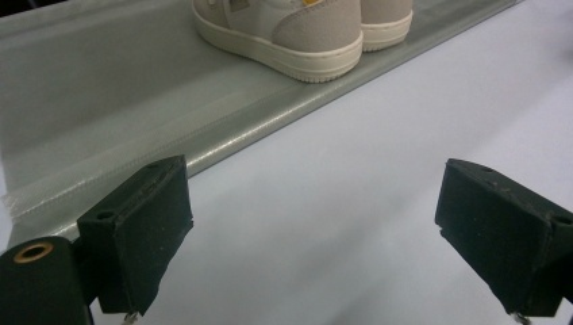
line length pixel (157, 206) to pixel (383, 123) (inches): 5.8
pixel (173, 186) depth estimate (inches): 3.4
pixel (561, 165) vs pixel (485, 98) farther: pixel (485, 98)
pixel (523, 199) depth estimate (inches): 2.7
